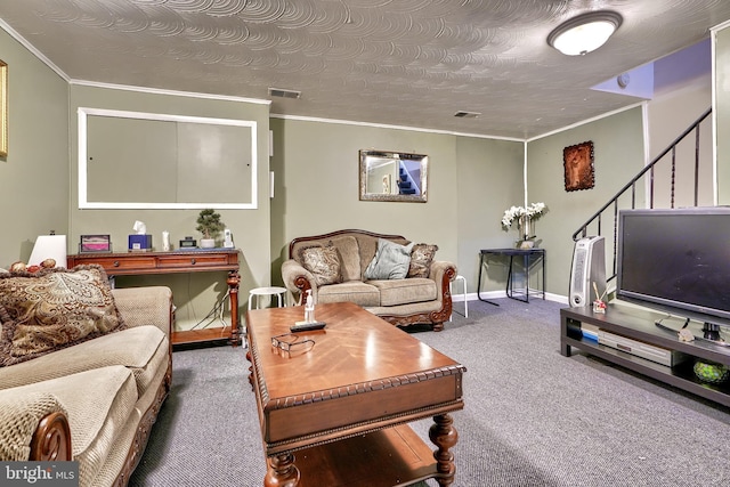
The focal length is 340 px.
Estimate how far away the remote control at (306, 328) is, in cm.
184.0
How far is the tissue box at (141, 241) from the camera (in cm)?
315.0
